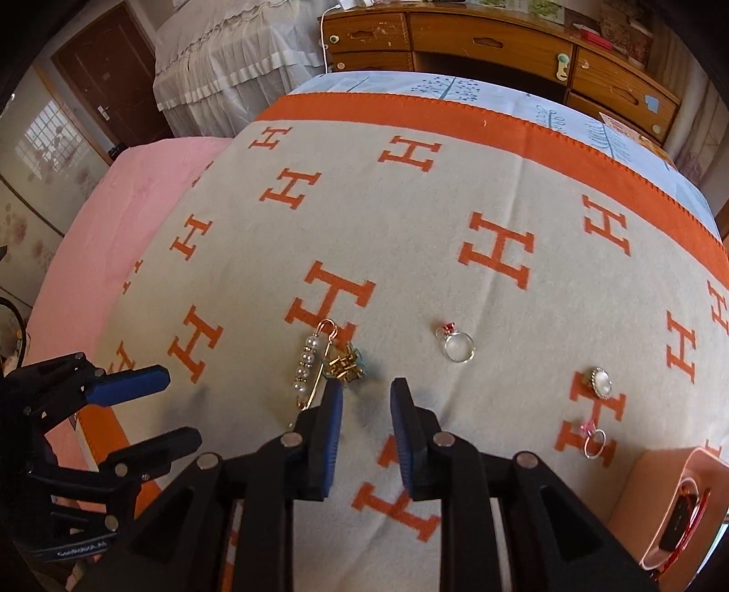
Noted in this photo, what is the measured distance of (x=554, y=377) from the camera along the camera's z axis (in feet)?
0.40

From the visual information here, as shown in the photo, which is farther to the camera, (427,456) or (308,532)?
(308,532)

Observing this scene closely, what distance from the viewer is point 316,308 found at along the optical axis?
0.17 meters

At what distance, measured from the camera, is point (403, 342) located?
0.15 metres

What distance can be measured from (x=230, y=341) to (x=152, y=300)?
120mm

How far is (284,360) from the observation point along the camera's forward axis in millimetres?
158

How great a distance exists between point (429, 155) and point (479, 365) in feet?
0.57

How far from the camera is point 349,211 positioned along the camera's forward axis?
0.19 meters

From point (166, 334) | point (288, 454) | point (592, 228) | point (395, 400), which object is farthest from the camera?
point (166, 334)

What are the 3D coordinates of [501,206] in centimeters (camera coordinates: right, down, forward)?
(9.6, -7.5, 16.9)

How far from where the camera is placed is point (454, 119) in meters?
0.22

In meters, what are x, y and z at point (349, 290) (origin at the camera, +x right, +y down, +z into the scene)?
(-0.010, -0.014, 0.167)

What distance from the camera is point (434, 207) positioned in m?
0.18

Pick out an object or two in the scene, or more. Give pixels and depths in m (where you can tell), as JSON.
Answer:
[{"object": "pink tray", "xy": [656, 501]}, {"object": "red-stone ring", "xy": [456, 344]}, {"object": "gold flower clip", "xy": [344, 364], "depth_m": 0.141}, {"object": "pearl pin", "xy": [308, 364], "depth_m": 0.153}, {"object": "pearl stud", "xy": [600, 383], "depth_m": 0.113}, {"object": "pink-stone ring", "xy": [592, 440]}]

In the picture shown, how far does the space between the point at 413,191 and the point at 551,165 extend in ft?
0.43

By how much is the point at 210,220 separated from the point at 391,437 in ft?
0.79

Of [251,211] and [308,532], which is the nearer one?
[308,532]

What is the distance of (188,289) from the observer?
0.20m
